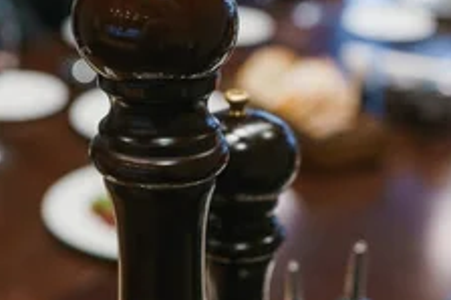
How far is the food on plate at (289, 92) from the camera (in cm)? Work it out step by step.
Opposite edges: (249, 57), (355, 122)
Real span ≈ 19.0 cm
Span in the image = √((355 − 249)² + (122 − 57)²) = 124 px
Focal length ≈ 1120 px
Depth = focal length × real span / span in the image = 1120 × 19.0 / 124 = 171.6 cm
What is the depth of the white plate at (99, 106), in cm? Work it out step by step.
Opposite edges: (70, 125), (219, 91)
Real span ≈ 24.8 cm
Span in the image = √((219 − 70)² + (125 − 91)²) = 153 px
Depth = focal length × real span / span in the image = 1120 × 24.8 / 153 = 181.5 cm
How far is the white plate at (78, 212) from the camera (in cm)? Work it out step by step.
Opposite edges: (90, 164), (90, 256)
Real span ≈ 12.1 cm
Span in the image = 256 − 164 = 92 px
Depth = focal length × real span / span in the image = 1120 × 12.1 / 92 = 147.3 cm
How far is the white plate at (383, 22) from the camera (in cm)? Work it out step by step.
Opposite edges: (341, 22), (436, 22)
Real span ≈ 20.5 cm
Span in the image = 436 − 341 = 95 px
Depth = focal length × real span / span in the image = 1120 × 20.5 / 95 = 241.7 cm
